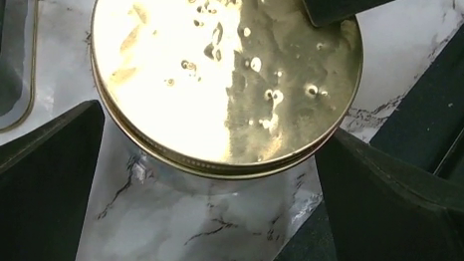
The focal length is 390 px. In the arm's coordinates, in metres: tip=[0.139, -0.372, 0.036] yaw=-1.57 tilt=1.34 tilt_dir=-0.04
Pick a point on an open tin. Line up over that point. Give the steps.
Open tin: pixel (8, 18)
Going straight down, the gripper lands at: (205, 131)
Error right in the picture ≈ -0.073 m
Error up in the picture ≈ 0.033 m
Picture right, in the arm's axes = (cos(yaw), sin(yaw)) = (cos(-1.57), sin(-1.57)) = (0.001, -1.000)
Picture up, in the arm's axes = (-sin(yaw), cos(yaw)) = (1.000, 0.001)
Move = error right × picture right + error up × picture up = -0.073 × (0.001, -1.000) + 0.033 × (1.000, 0.001) = (0.033, 0.073) m
Goal = tip + move = (0.139, -0.372) + (0.033, 0.073) = (0.172, -0.299) m
Length of the move = √(0.033² + 0.073²) = 0.080 m
Lined up to begin with (within 0.02 m)? 0.080 ≥ 0.02, so no
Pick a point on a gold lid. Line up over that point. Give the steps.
Gold lid: pixel (219, 38)
Going straight down, the gripper lands at: (205, 131)
Error right in the picture ≈ -0.001 m
Error up in the picture ≈ 0.014 m
Picture right, in the arm's axes = (cos(yaw), sin(yaw)) = (cos(-1.57), sin(-1.57)) = (0.001, -1.000)
Picture up, in the arm's axes = (-sin(yaw), cos(yaw)) = (1.000, 0.001)
Move = error right × picture right + error up × picture up = -0.001 × (0.001, -1.000) + 0.014 × (1.000, 0.001) = (0.014, 0.001) m
Goal = tip + move = (0.139, -0.372) + (0.014, 0.001) = (0.153, -0.371) m
Length of the move = √(0.014² + 0.001²) = 0.014 m
Lined up to begin with (within 0.02 m)? 0.014 < 0.02, so yes
